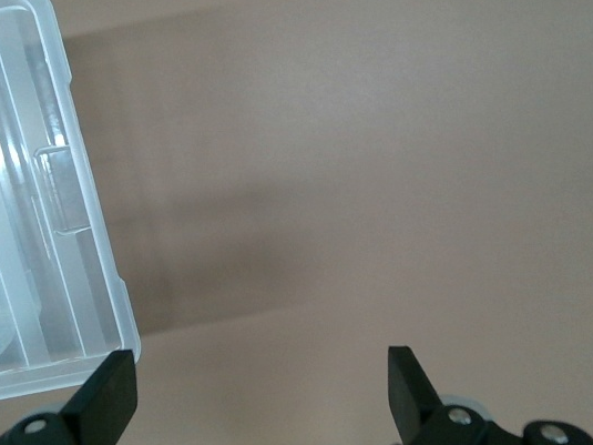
1. The lid: left or right of the hand?
Looks like left.
2. From where this photo was taken, how far away is the lid?
Somewhere near 463 millimeters.
